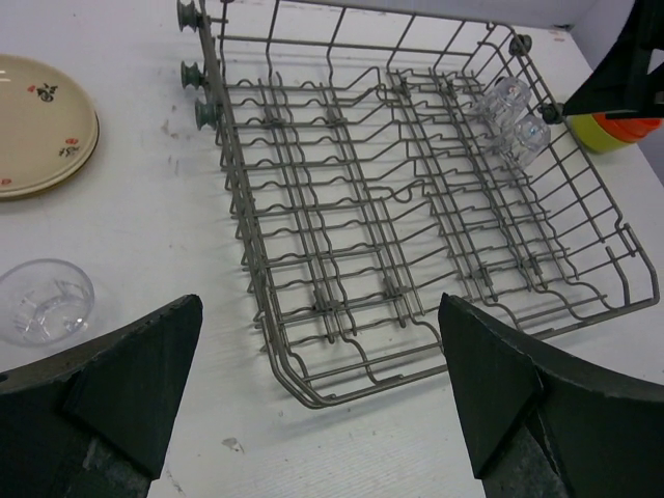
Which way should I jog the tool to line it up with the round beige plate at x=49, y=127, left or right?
Confirmed: left.
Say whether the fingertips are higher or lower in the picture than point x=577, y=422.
In the picture, the fingertips appear higher than point x=577, y=422.
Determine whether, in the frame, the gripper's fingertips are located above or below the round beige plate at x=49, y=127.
The gripper's fingertips appear below the round beige plate at x=49, y=127 in the frame.
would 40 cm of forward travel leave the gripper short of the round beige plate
No.
